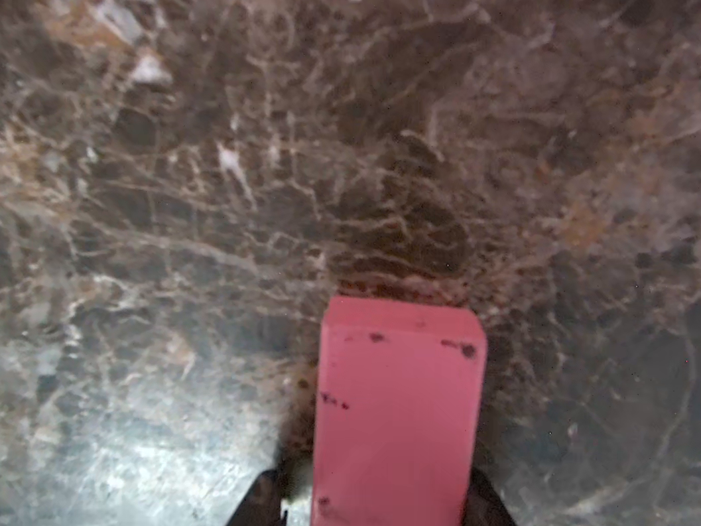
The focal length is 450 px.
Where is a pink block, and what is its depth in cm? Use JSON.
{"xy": [404, 355], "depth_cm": 7.7}
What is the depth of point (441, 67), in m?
0.083
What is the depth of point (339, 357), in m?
0.078
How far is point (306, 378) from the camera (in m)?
0.095
